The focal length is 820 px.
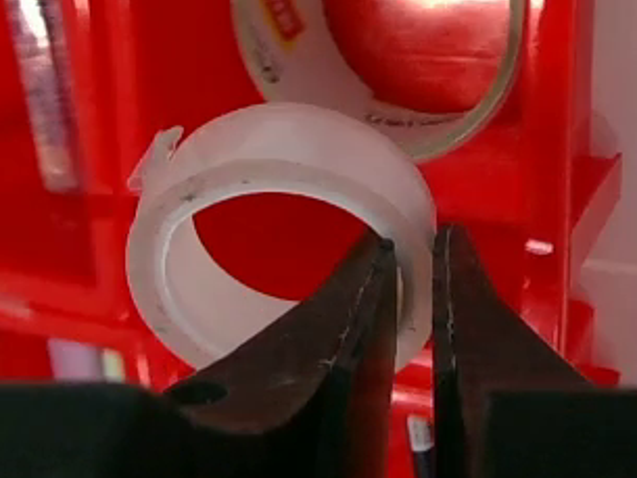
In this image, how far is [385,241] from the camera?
13.2 cm

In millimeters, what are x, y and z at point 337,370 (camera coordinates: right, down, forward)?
(2, 13, 85)

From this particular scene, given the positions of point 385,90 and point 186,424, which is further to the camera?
point 385,90

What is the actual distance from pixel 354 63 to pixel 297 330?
0.178 meters

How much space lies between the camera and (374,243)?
130 millimetres

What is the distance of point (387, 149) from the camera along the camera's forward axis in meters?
0.140

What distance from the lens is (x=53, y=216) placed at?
294mm

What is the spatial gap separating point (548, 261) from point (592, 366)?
0.093m

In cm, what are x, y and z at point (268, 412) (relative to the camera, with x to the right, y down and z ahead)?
(-0.4, 1.4, 7.2)

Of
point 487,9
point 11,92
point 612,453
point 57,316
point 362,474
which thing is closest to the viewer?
point 612,453

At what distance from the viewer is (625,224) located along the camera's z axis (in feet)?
0.790

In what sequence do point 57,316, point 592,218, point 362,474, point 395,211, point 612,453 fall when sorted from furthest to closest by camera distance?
1. point 57,316
2. point 592,218
3. point 395,211
4. point 362,474
5. point 612,453

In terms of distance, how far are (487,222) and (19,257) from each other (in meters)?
0.144

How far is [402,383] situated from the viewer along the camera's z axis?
0.132 metres

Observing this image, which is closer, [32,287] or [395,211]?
[395,211]

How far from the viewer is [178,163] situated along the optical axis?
0.460 ft

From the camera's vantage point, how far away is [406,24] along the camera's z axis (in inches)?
9.82

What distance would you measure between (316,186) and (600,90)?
132 millimetres

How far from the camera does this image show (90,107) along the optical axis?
0.717ft

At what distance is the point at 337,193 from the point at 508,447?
101 mm

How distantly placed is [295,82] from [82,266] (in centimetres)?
8.4

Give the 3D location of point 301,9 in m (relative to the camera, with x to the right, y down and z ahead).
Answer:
(-0.005, -0.070, 0.249)

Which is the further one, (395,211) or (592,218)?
(592,218)
